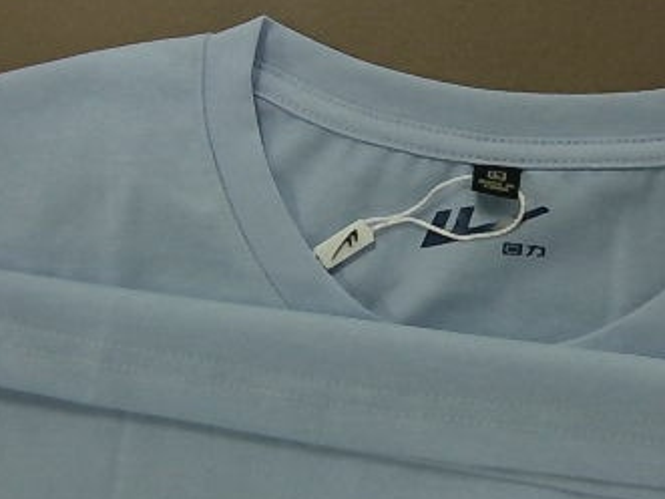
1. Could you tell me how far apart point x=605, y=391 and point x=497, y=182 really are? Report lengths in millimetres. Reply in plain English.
71mm or so.
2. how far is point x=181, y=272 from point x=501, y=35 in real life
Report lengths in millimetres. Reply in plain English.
My estimate is 127mm.
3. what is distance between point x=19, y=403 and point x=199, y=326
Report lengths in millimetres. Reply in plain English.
Roughly 62mm in a straight line.
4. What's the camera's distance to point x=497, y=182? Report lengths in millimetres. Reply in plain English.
It's roughly 286mm from the lens.
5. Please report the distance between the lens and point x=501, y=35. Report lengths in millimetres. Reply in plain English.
Close to 294mm.
